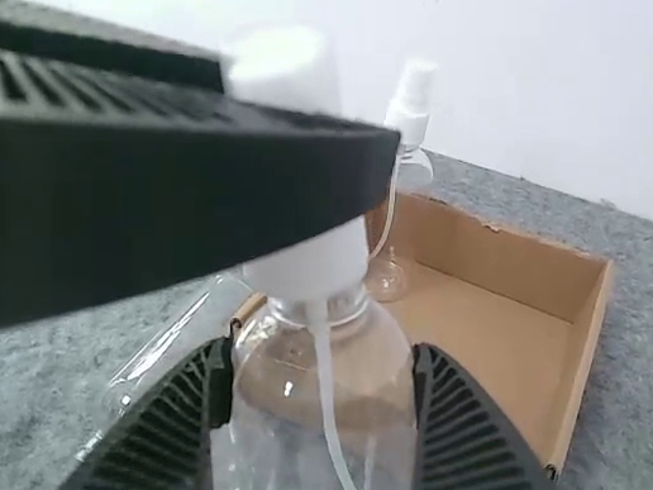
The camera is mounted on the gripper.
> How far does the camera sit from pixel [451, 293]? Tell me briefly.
Pixel [451, 293] sits 37.1 cm from the camera.
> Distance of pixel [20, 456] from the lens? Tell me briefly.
From the lens, pixel [20, 456] is about 27.0 cm away.
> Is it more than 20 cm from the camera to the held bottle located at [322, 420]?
No
